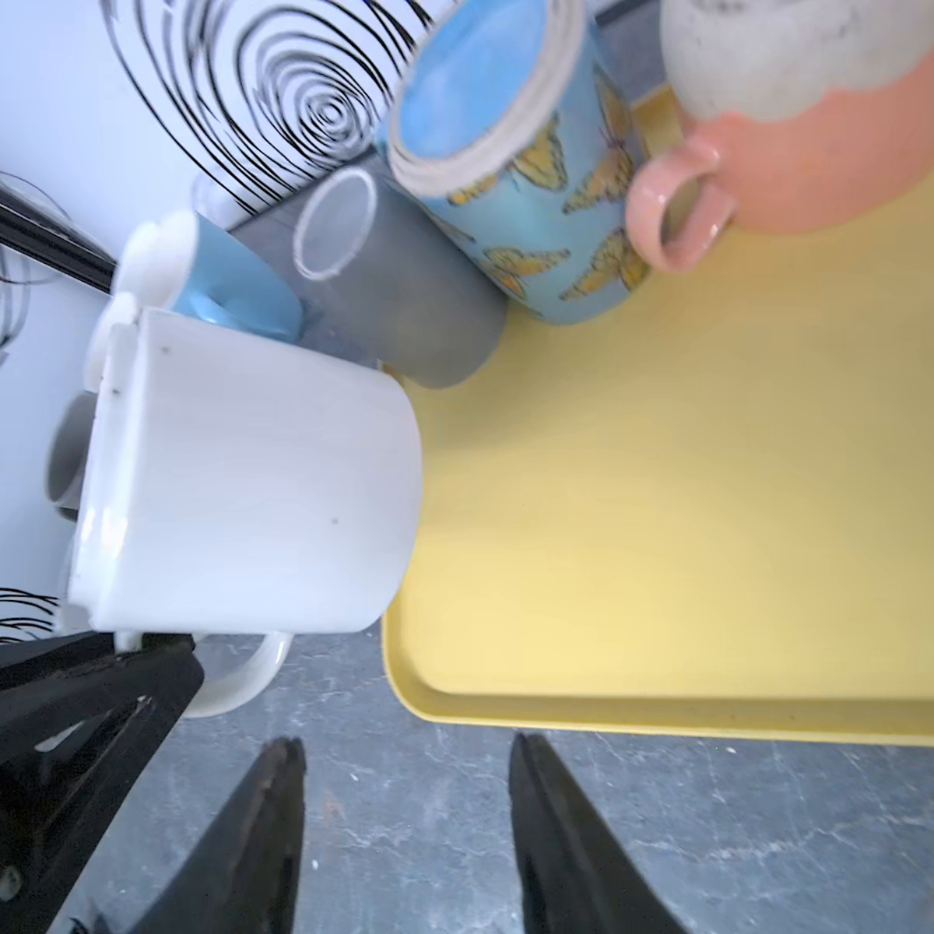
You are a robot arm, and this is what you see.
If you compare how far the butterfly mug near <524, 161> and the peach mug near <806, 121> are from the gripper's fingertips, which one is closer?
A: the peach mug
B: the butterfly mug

B

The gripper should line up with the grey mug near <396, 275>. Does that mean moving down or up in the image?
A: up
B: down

A

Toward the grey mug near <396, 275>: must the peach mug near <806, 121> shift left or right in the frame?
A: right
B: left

B

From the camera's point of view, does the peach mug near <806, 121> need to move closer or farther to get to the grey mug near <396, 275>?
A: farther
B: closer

A

